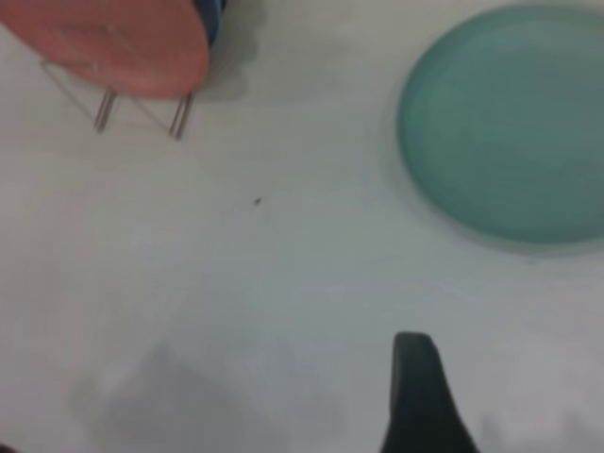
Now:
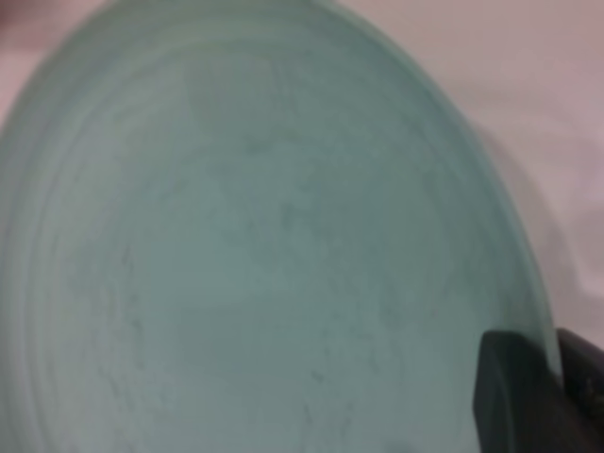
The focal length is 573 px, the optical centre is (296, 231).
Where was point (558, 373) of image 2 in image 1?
on the gripper
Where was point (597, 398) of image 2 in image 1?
on the gripper
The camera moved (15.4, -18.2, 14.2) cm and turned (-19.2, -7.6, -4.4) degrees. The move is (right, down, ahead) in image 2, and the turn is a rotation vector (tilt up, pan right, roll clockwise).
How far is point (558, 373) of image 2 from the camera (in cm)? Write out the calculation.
Match in image 1: it moves with the camera, so can't triangulate
Depth by eye: about 11.8 cm
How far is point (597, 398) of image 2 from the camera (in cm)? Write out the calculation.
Match in image 1: it moves with the camera, so can't triangulate
Depth by eye: about 10.5 cm
